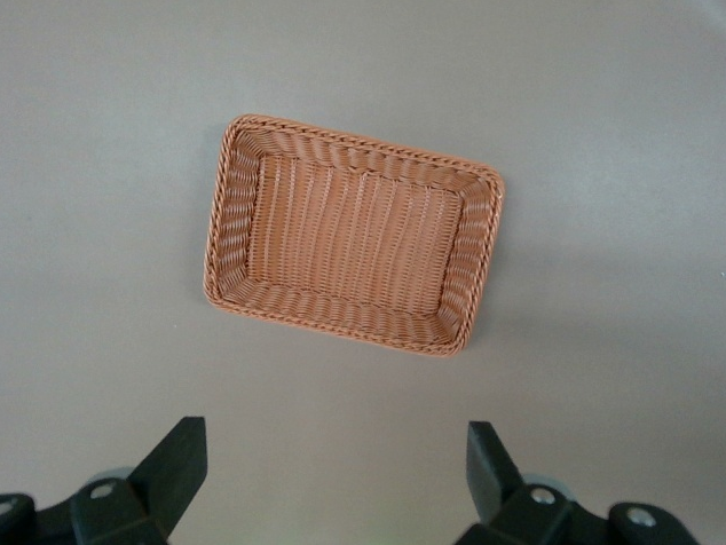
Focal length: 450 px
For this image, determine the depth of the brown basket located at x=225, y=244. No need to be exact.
0.57 m.
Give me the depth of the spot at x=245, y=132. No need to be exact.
0.54 m.
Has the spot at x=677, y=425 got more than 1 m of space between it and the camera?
No.
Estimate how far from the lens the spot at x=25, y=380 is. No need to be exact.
0.65 m.
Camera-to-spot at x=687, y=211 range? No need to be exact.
0.59 m.
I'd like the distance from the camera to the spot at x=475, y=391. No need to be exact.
0.64 m.
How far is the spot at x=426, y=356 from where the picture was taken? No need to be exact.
0.63 m.
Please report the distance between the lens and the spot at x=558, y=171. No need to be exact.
0.58 m.
